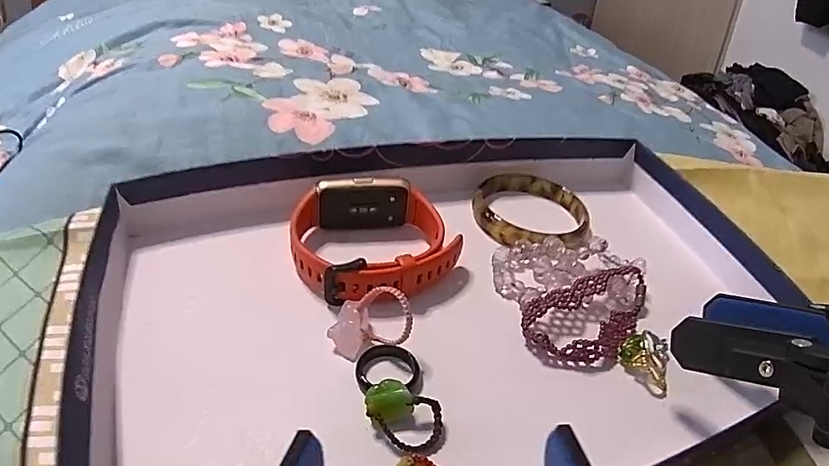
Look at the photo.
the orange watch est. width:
2.7 inches
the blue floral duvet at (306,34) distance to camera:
28.4 inches
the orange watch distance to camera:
8.8 inches
